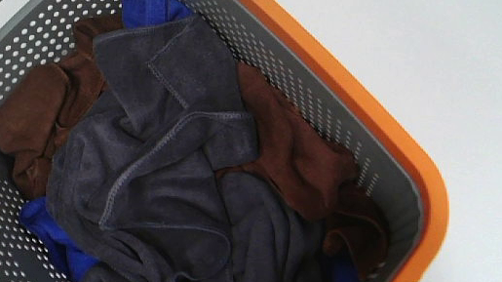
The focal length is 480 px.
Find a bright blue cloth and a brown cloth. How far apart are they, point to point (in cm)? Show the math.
Bright blue cloth: pixel (66, 256), depth ≈ 44.3 cm
Brown cloth: pixel (32, 124), depth ≈ 46.0 cm
Gap in the image plane ≈ 12.9 cm
Depth gap = 46.0 − 44.3 = 1.7 cm
Total distance = √(gap in the image plane² + depth gap²) = √(12.9² + 1.7²) = 13.0 cm
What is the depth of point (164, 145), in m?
0.410
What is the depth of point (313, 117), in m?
0.377
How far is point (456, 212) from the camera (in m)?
0.430
